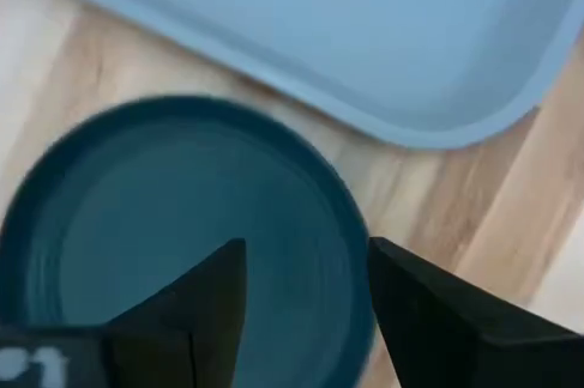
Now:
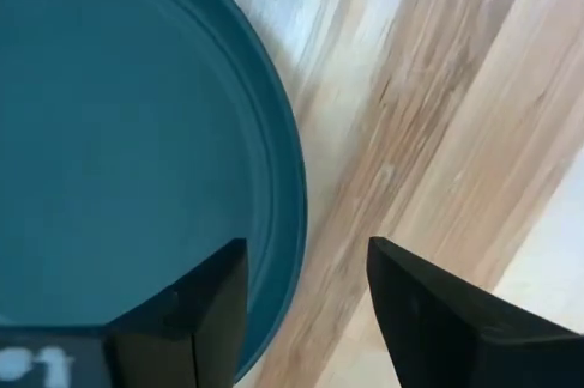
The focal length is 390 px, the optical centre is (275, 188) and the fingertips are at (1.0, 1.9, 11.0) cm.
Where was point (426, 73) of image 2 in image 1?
[443, 230]
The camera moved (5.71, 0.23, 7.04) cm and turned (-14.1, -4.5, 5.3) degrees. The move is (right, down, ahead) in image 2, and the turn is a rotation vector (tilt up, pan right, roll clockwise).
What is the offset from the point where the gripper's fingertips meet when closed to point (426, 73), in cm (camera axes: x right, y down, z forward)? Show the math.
Match in image 1: (443, 230)
Lens distortion: small
With the camera's turn undone = (443, 230) rotated by (14.1, 4.5, -5.3) degrees = (481, 115)
Disparity in x = 481 - 426 = 55 px
Pixels from centre = 481 - 275 = 206 px
Depth = (focal length * move right - pixels from centre * move ahead) / disparity = (390 * 5.71 - 206 * 7.04) / 55 = (2226.9 - 1450.24) / 55 = 776.66 / 55 = 14.1 cm
Right of the camera = (x - centre x) * depth / focal length = (426 - 275) * 14.1 / 390 = 5.5 cm
Down from the camera = (y - centre y) * depth / focal length = (73 - 188) * 14.1 / 390 = -4.2 cm
Offset = (right, down, depth) - fingertips = (5.5, -4.2, 14.1) - (1.0, 1.9, 11.0) = (4.5, -6.1, 3.1) cm
Between the fingers? no
